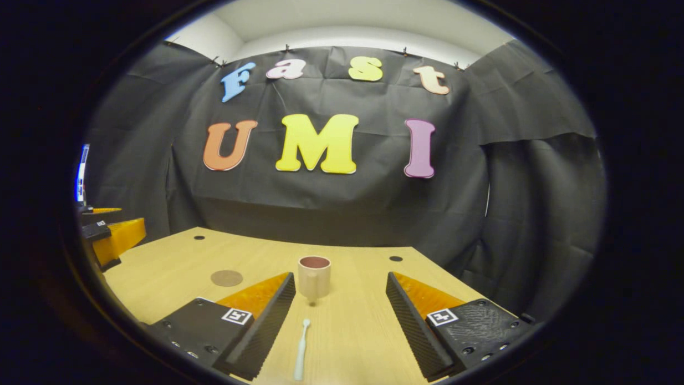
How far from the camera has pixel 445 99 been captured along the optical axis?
70.4cm

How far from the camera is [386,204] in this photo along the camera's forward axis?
75.0 centimetres

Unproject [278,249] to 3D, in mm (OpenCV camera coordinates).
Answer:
(-248, 249, 628)

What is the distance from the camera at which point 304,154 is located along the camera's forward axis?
2.442 feet

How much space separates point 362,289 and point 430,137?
748 millimetres

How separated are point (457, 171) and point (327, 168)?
2.013 feet

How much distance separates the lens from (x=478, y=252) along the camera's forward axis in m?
0.691

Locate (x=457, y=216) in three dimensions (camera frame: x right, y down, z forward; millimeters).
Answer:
(557, 123, 722)

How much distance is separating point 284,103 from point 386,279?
937mm

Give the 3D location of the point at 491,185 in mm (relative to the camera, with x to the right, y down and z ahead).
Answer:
(768, -51, 667)

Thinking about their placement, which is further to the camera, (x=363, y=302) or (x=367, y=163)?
(x=367, y=163)

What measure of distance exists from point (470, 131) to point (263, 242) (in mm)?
1170

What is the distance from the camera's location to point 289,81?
73.3 cm

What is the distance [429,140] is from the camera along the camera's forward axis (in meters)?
0.706

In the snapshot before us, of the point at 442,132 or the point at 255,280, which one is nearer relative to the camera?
the point at 255,280

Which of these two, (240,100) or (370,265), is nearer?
(370,265)

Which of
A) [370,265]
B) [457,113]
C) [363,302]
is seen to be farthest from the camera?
[457,113]

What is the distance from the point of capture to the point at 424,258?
613 millimetres

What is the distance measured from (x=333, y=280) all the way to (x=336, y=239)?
32.2 cm

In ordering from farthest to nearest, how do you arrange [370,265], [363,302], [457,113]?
[457,113]
[370,265]
[363,302]

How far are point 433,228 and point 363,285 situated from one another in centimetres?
50.3

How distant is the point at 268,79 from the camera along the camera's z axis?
73.3 centimetres

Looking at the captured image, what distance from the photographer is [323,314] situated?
0.290 m
